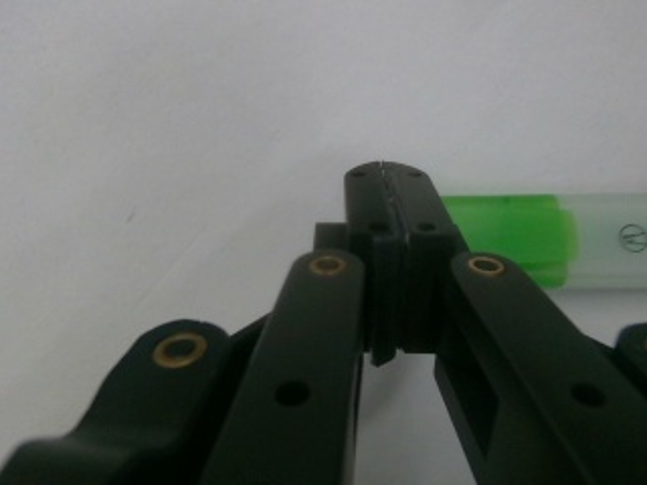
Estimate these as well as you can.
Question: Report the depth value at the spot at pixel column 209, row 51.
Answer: 13.1 cm

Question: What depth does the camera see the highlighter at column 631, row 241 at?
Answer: 10.4 cm

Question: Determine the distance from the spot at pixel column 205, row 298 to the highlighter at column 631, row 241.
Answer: 10.9 cm

